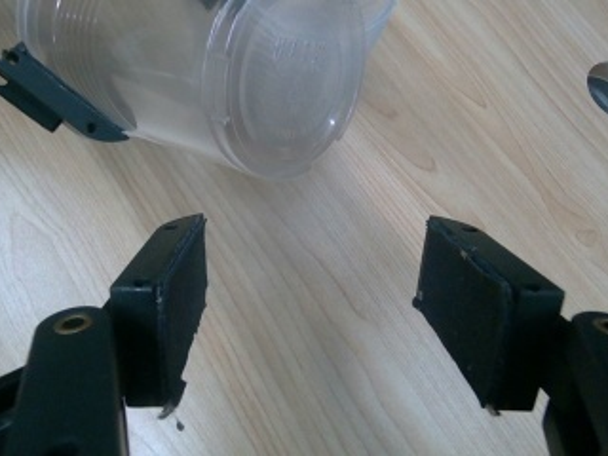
Operator: Of the desk near x=299, y=314 and the point at x=37, y=92, which lies nearer to the camera?
Robot: The point at x=37, y=92
Operator: Where along the depth axis is the point at x=346, y=255, counting from the camera? I need it in millimetres.
Robot: 237 millimeters
Operator: How far apart are the desk near x=299, y=314 and the point at x=346, y=255 in real space, point to point? I need it in millimetres.
Robot: 43 millimeters
Operator: What is the depth value of the point at x=38, y=185? I need it in millimetres.
Robot: 214 millimeters
Operator: The point at x=14, y=164 — depth? I need it in millimetres.
Robot: 214 millimeters
Operator: Distance from camera to the point at x=472, y=299: does it exceed 40 millimeters? Return a boolean.
Robot: True
